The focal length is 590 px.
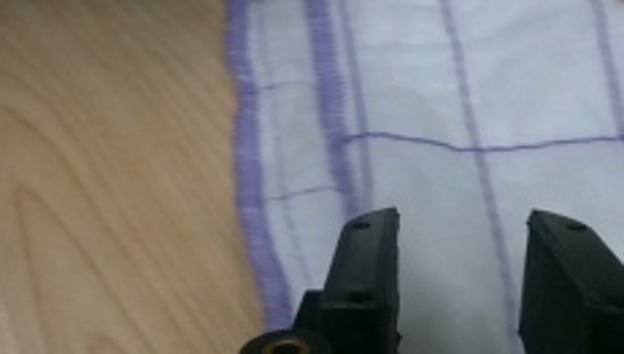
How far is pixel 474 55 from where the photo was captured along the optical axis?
183 mm

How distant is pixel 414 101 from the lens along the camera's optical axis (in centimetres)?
17.7

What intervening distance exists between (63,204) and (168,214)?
0.027 m

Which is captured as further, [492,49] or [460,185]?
[492,49]

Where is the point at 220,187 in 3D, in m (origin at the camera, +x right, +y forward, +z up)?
(-0.024, 0.164, -0.003)

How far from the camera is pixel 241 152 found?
0.171 metres

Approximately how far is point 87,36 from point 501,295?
0.152m

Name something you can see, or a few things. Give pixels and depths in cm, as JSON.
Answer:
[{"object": "cloth", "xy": [590, 85], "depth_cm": 16.5}]

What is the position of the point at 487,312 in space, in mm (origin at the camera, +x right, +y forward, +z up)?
(38, 120, -29)

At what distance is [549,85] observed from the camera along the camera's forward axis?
169mm

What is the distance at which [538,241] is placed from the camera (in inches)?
3.51

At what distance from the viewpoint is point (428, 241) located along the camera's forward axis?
140mm

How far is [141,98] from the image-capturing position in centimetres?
18.5

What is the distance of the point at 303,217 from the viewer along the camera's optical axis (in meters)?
0.157

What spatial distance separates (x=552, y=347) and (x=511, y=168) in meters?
0.085

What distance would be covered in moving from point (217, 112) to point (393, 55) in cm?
5.7

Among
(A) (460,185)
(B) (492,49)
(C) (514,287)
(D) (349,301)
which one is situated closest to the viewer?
(D) (349,301)

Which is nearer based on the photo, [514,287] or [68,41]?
[514,287]
